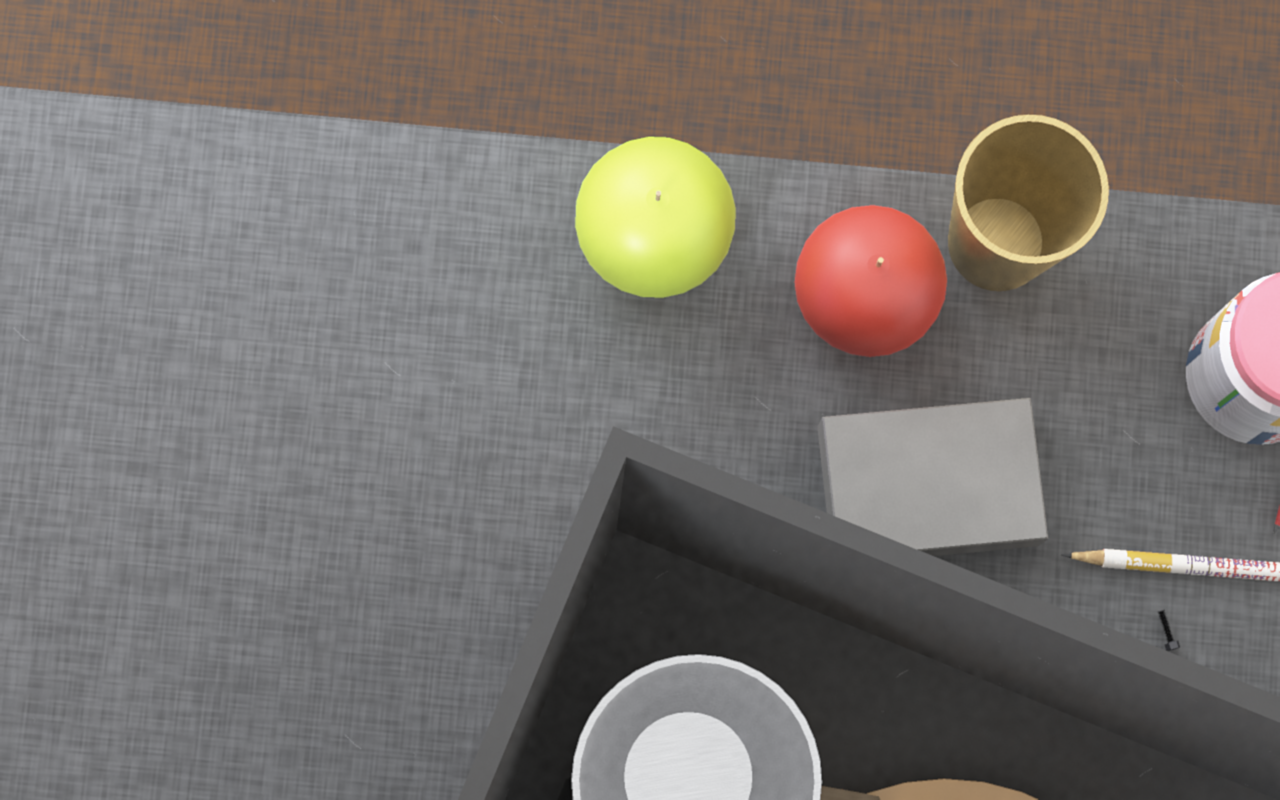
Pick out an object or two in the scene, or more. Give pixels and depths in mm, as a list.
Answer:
- box (938,475): 1311 mm
- cup (1024,201): 1355 mm

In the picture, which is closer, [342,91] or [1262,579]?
[1262,579]

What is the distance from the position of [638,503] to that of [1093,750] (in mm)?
265

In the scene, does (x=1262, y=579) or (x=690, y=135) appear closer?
(x=1262, y=579)

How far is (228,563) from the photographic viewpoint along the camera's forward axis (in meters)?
1.323

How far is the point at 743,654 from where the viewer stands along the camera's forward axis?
1.319 m

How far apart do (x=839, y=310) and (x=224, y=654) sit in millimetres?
333

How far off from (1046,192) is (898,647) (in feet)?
0.752

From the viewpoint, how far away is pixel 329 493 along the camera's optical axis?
133.1cm

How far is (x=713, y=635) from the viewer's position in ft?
4.331

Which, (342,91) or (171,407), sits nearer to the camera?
(171,407)

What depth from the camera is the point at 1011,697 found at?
4.326 ft

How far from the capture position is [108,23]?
232.7 centimetres

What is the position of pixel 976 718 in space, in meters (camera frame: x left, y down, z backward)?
(-0.160, 0.151, -1.316)

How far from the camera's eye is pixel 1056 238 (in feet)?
4.365

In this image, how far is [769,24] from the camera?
7.685 ft

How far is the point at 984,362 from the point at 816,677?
0.575 ft

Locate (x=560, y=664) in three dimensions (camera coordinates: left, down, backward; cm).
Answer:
(3.8, 12.5, -131.0)
